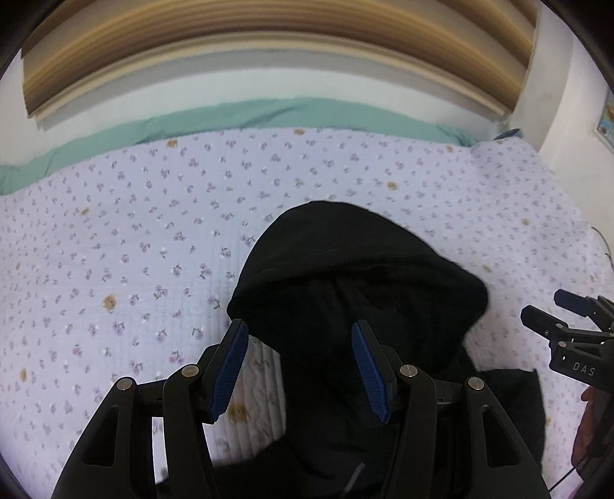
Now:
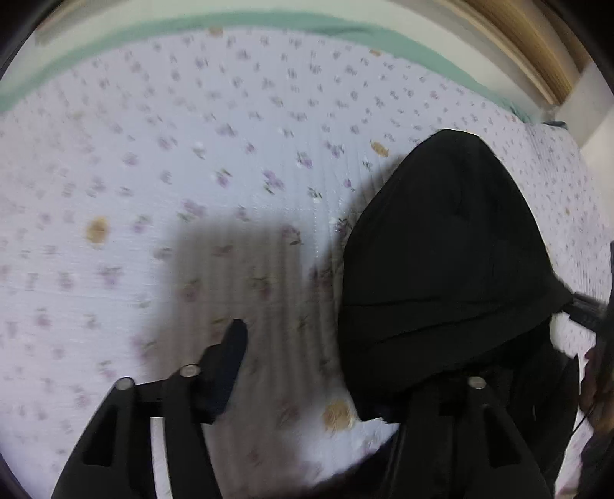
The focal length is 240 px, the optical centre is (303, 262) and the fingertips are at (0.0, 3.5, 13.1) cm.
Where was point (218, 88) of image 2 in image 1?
[177, 195]
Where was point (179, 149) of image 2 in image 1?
[154, 249]
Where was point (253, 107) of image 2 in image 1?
[201, 211]
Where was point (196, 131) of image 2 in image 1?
[164, 234]
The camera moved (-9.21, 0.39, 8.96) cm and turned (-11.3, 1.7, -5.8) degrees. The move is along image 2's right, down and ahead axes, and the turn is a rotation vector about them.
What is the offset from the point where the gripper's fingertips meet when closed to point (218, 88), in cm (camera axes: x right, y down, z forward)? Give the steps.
Match in image 1: (177, 195)
Lens distortion: significant, but it mostly cancels in the depth
Corrected for the turn = (177, 195) rotated by (11.3, -1.7, 5.8) degrees = (167, 124)
Shift in x = 167 - 218 = -51 px
Pixels from centre = 167 - 303 = -136 px
Depth = (focal length * move right - pixels from centre * move ahead) / shift = (240 * (-9.21) - (-136) * 8.96) / (-51) = (-2210.4 - (-1218.56)) / (-51) = -991.84 / (-51) = 19.4 cm
Right of the camera ≈ -9.1 cm
Down from the camera ≈ -18.8 cm
Offset = (right, down, depth) - fingertips = (-9.1, -18.8, 19.4) - (0.0, 3.5, 13.1) = (-9.1, -22.3, 6.3) cm
Between the fingers? no
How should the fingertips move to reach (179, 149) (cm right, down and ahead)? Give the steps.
Match in image 1: (154, 249)
Lens distortion: too large to triangulate
Estimated depth ≈ 15.7 cm
Right of the camera ≈ -9.9 cm
Down from the camera ≈ -9.1 cm
Offset = (right, down, depth) - fingertips = (-9.9, -9.1, 15.7) - (0.0, 3.5, 13.1) = (-9.9, -12.6, 2.6) cm
Between the fingers? no
